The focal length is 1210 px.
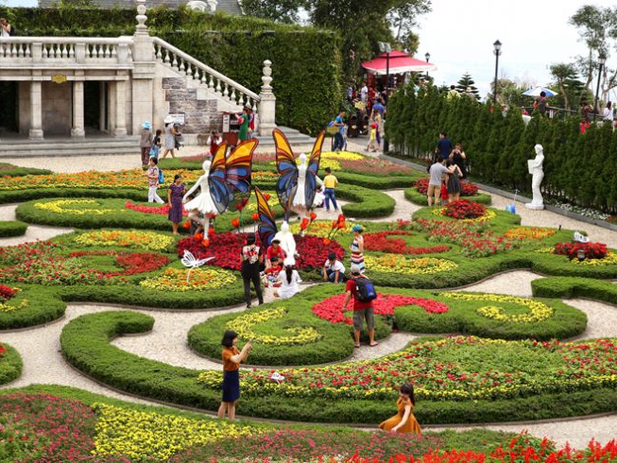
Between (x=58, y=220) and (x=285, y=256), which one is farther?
(x=58, y=220)

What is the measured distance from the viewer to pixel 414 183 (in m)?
40.9

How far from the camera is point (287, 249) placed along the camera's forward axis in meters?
27.4

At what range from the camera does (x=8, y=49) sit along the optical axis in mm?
45245

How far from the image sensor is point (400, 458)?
17029 millimetres

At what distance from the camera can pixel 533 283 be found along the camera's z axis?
2795 cm

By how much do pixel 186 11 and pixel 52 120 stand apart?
8.96m

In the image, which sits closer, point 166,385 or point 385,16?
point 166,385

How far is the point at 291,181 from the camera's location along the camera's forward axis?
2992cm

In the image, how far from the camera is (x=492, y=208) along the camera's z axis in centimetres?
3705

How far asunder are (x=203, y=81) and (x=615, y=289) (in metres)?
25.6

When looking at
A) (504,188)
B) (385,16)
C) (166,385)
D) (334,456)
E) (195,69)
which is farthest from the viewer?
(385,16)

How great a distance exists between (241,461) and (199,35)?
122ft

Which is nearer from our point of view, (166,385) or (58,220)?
(166,385)

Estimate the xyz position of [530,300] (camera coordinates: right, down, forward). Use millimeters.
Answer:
(4868, 1523, 26491)

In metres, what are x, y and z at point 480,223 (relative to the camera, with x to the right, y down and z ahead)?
(4.84, -0.23, 34.04)

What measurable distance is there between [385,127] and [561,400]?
92.8 feet

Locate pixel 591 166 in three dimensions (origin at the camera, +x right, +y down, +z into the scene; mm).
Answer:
(8689, -1985, 36977)

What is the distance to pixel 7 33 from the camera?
153 feet

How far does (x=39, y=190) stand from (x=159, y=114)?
40.3 feet

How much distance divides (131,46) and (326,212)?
50.0 ft

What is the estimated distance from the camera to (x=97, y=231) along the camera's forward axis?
105ft

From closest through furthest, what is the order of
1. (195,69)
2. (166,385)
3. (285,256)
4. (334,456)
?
(334,456)
(166,385)
(285,256)
(195,69)
